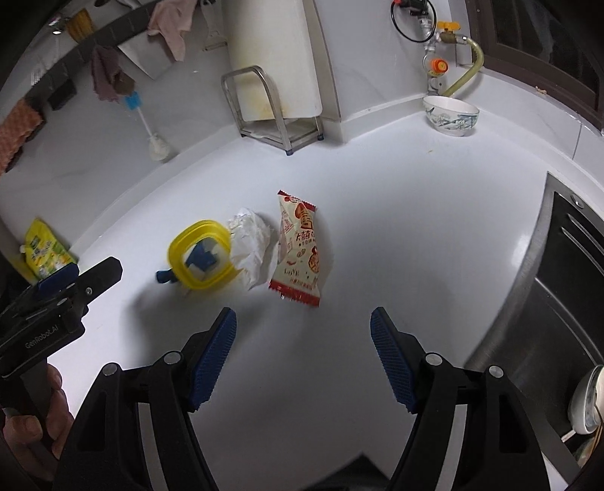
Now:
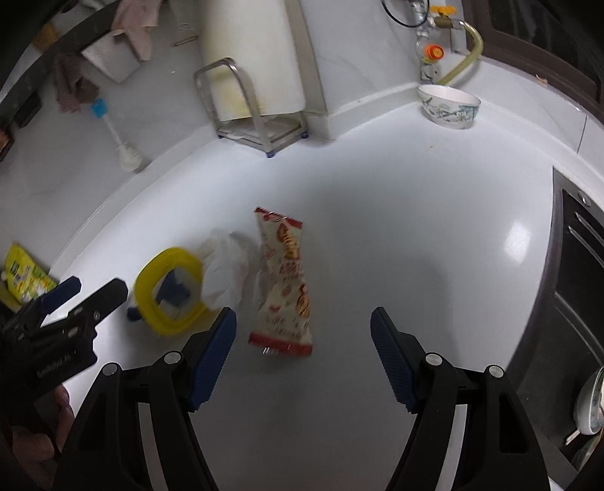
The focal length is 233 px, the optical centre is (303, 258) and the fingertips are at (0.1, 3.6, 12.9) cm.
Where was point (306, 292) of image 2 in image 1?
[317, 253]
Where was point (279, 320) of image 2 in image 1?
[294, 271]
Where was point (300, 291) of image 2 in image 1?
[312, 252]
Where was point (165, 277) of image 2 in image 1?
[195, 245]
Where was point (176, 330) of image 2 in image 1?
[203, 287]
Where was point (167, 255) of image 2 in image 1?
[198, 226]
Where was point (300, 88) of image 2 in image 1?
[318, 96]
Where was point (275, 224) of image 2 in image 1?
[294, 204]
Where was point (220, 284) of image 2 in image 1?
[246, 249]
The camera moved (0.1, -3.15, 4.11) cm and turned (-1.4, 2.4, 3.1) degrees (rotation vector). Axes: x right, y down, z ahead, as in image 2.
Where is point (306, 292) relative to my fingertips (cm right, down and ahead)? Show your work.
Match in image 1: (317, 253)
Lens distortion: small
Without the rotation = (317, 253) rotated by (1.4, -2.4, -3.1) degrees = (307, 247)
Shift in y = 247 - 292 = -45 px
Pixels from centre = 247 - 258 = -11 px
Depth = (focal length * move down - pixels from centre * move ahead) / shift = (233 * (-3.15) - (-11) * 4.11) / (-45) = (-733.95 - (-45.21)) / (-45) = -688.74 / (-45) = 15.3 cm
Right of the camera = (x - centre x) * depth / focal length = (306 - 303) * 15.3 / 233 = 0.2 cm
Down from the camera = (y - centre y) * depth / focal length = (292 - 258) * 15.3 / 233 = 2.2 cm
From the fingertips = (right, down, depth) - fingertips = (0.2, 2.2, 15.3) - (0.1, 3.6, 12.9) = (0.1, -1.4, 2.4) cm
Between the fingers? no
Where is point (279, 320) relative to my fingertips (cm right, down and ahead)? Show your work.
Match in image 1: (294, 271)
Lens distortion: small
Without the rotation = (294, 271) rotated by (1.4, -2.4, -3.1) degrees = (285, 266)
Shift in y = 266 - 320 = -54 px
Pixels from centre = 266 - 258 = 8 px
Depth = (focal length * move down - pixels from centre * move ahead) / shift = (233 * (-3.15) - 8 * 4.11) / (-54) = (-733.95 - 32.88) / (-54) = -766.83 / (-54) = 14.2 cm
Right of the camera = (x - centre x) * depth / focal length = (279 - 303) * 14.2 / 233 = -1.5 cm
Down from the camera = (y - centre y) * depth / focal length = (320 - 258) * 14.2 / 233 = 3.8 cm
From the fingertips = (right, down, depth) - fingertips = (-1.5, 3.8, 14.2) - (0.1, 3.6, 12.9) = (-1.6, 0.2, 1.3) cm
Between the fingers? maybe
